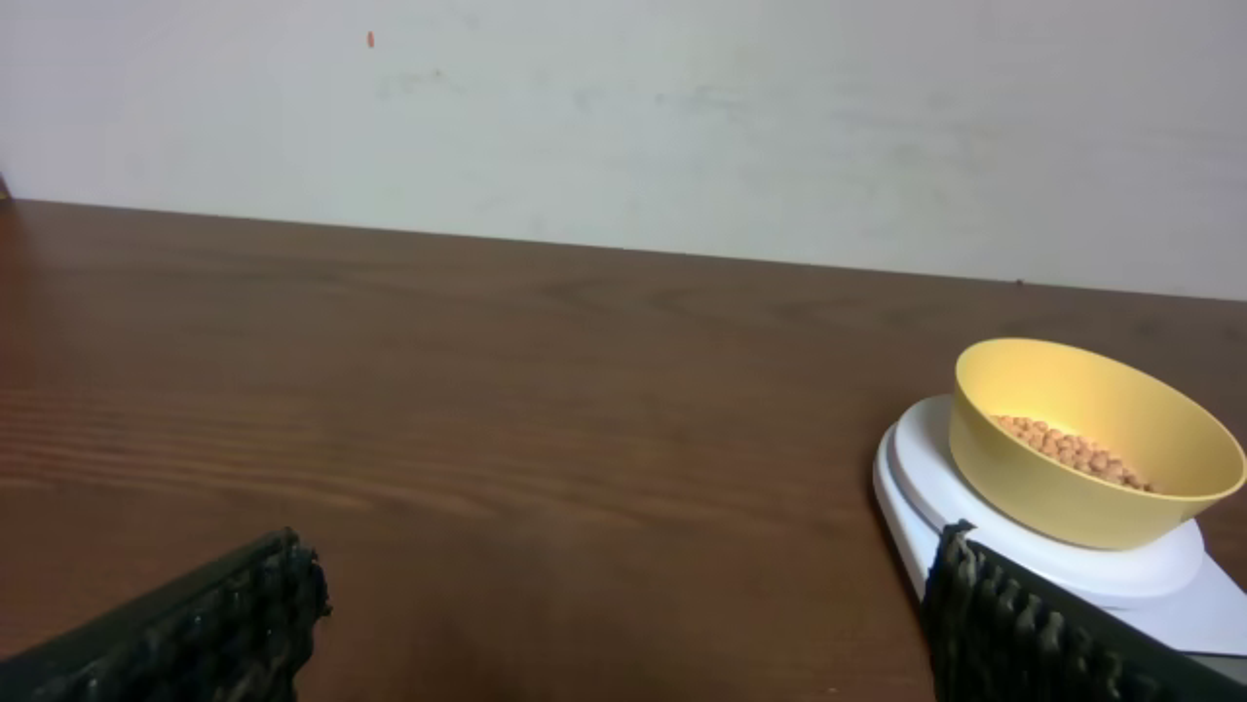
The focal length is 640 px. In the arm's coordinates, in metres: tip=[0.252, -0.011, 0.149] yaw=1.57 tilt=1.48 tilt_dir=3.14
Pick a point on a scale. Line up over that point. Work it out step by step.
Scale: pixel (1158, 584)
Going straight down, the gripper lands: below the picture
Offset right in the picture ≈ 0.245 m
Offset up in the picture ≈ 0.120 m
Picture right, in the arm's axes = (cos(yaw), sin(yaw)) = (cos(1.57), sin(1.57)) = (0.001, 1.000)
Picture up, in the arm's axes = (-sin(yaw), cos(yaw)) = (-1.000, 0.001)
Move = offset right * picture right + offset up * picture up = 0.245 * (0.001, 1.000) + 0.120 * (-1.000, 0.001) = (-0.120, 0.245) m
New position = tip + move = (0.252, -0.011) + (-0.120, 0.245) = (0.132, 0.234) m
Distance to move = sqrt((-0.120)^2 + 0.245^2) = 0.273 m
Lined up before the move (within 0.02 m)? 0.273 >= 0.02, so no
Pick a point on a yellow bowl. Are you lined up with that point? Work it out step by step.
Yellow bowl: pixel (1045, 381)
Going straight down, the gripper lands: below the picture
Offset right in the picture ≈ 0.235 m
Offset up in the picture ≈ 0.221 m
Picture right, in the arm's axes = (cos(yaw), sin(yaw)) = (cos(1.57), sin(1.57)) = (0.001, 1.000)
Picture up, in the arm's axes = (-sin(yaw), cos(yaw)) = (-1.000, 0.001)
Move = offset right * picture right + offset up * picture up = 0.235 * (0.001, 1.000) + 0.221 * (-1.000, 0.001) = (-0.221, 0.235) m
New position = tip + move = (0.252, -0.011) + (-0.221, 0.235) = (0.031, 0.224) m
Distance to move = sqrt((-0.221)^2 + 0.235^2) = 0.323 m
Lined up (within 0.02 m)? 0.323 >= 0.02, so no
